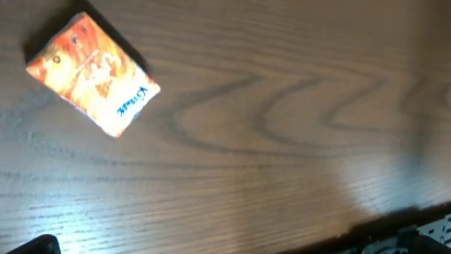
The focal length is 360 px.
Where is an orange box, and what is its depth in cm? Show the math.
Location: (82, 65)
Opposite edges: (52, 38), (134, 116)
Apparent span = √((134 - 52)² + (116 - 38)²) = 113 px
True span ≈ 7.3 cm
Depth = focal length · true span / apparent span = 360 · 7.3 / 113 = 23.3 cm
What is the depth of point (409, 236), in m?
0.502
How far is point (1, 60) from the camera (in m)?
0.236
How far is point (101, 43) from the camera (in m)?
0.236
